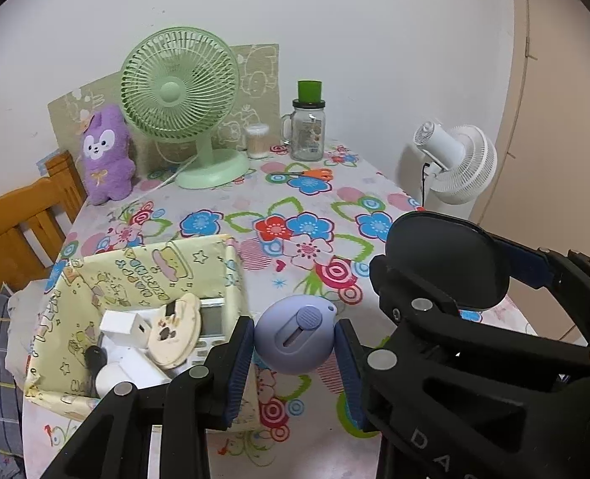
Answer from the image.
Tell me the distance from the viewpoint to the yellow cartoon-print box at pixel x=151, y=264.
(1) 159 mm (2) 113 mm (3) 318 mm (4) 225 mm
4

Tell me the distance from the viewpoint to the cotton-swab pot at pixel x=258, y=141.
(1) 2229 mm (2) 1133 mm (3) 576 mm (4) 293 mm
3

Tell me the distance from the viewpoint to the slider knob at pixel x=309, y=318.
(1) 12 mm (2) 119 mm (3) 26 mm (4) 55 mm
2

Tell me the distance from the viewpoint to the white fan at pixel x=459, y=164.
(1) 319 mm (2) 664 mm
2

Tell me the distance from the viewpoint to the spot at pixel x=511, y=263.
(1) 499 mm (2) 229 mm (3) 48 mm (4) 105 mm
4

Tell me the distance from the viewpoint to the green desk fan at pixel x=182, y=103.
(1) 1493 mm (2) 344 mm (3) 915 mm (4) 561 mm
2

